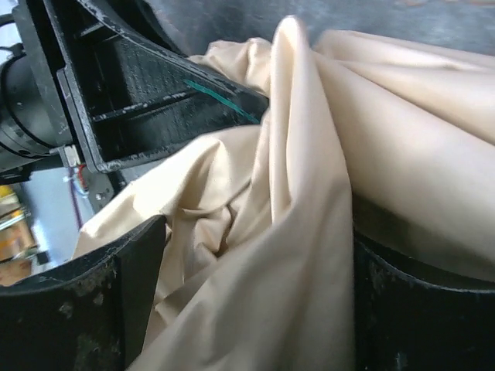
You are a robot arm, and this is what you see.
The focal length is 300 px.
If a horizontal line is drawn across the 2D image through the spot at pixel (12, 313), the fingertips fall above it.
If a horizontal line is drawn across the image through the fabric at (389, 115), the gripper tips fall below it.
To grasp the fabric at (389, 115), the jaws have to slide right.
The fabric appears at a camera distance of 9.9 centimeters.
